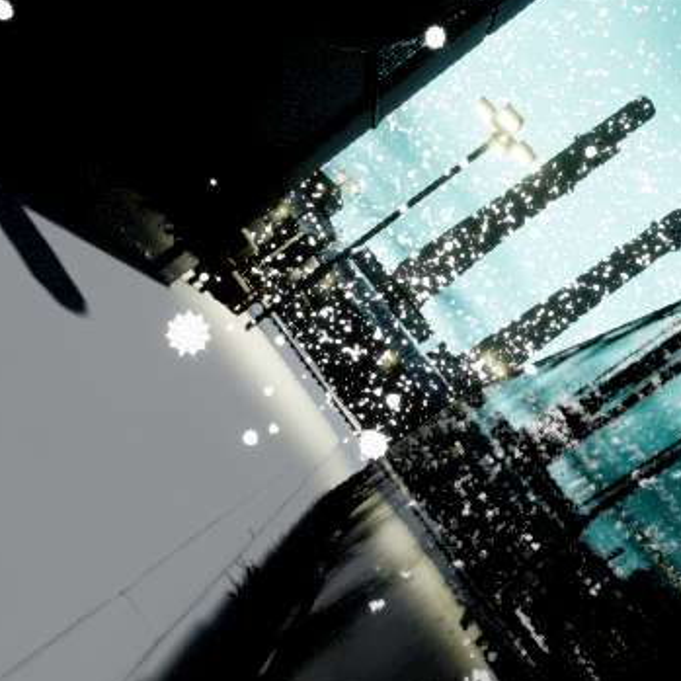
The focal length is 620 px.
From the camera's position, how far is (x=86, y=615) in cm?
297

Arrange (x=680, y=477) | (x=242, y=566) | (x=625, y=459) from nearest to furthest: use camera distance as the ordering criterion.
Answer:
(x=680, y=477) < (x=625, y=459) < (x=242, y=566)

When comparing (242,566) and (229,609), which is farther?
(242,566)

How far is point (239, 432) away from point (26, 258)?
4.25 meters

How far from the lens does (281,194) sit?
1162 cm

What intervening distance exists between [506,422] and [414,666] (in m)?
3.22

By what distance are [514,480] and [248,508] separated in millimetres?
4696

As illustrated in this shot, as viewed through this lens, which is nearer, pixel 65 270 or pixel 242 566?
pixel 242 566

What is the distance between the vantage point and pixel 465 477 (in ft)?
11.1

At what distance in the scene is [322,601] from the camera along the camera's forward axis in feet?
8.79

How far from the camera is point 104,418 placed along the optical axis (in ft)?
15.8

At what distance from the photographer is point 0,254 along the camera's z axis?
16.6 ft

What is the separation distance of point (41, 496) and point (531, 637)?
2.93 meters

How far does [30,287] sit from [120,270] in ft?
12.5

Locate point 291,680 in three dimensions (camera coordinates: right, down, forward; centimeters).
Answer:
(-16, 102, 186)

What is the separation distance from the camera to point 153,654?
144 inches

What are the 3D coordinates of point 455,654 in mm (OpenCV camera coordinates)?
(220, 635, 1295)

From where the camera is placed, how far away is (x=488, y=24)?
1144 cm

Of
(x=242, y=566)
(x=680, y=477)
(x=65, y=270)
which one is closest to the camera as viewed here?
(x=680, y=477)

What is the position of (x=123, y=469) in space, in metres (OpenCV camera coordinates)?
(-1.65, 0.97, 4.49)

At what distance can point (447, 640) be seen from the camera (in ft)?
4.56

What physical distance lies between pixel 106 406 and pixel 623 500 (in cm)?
430

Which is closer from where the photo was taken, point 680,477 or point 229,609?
point 680,477
